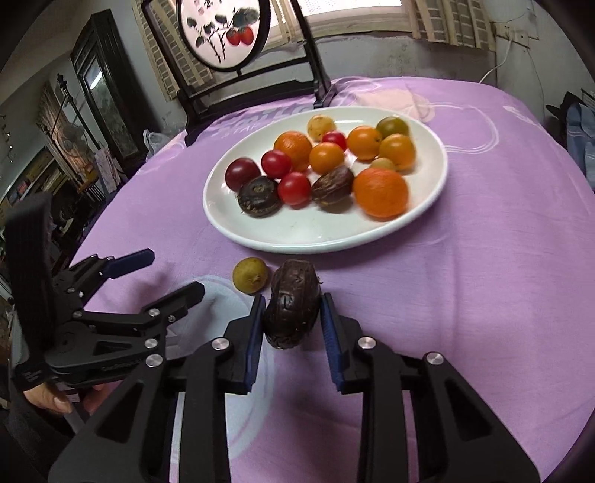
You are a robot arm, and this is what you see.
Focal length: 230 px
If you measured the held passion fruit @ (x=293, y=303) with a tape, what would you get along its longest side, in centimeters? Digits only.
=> 4.6
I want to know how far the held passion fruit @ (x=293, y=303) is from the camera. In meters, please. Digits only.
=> 0.099
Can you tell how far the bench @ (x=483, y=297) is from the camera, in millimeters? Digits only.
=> 108
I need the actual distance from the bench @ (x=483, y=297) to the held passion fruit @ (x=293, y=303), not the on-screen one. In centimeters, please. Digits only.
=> 12.4
